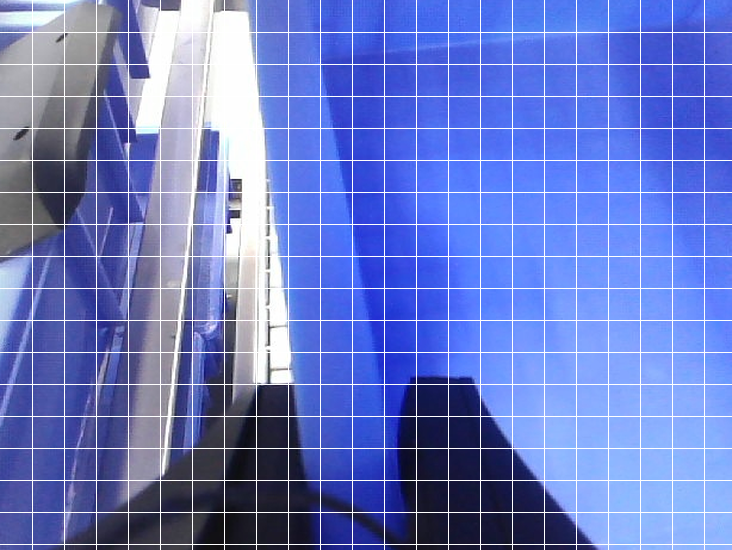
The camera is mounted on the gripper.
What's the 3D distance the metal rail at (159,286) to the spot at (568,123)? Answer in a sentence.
My estimate is 11.1 inches.
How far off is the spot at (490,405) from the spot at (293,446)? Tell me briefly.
Close to 6.3 inches.
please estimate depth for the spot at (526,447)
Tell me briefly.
Looks like 9.8 inches.
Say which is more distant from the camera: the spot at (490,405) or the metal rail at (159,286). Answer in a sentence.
It would be the metal rail at (159,286).
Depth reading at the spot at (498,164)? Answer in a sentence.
That's 11.6 inches.
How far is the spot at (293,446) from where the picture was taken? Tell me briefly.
Around 3.8 inches.
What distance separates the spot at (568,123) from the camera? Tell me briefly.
12.1 inches from the camera.
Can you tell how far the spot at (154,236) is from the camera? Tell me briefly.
Approximately 16.9 inches.
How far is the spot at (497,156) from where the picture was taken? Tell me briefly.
11.7 inches, roughly.
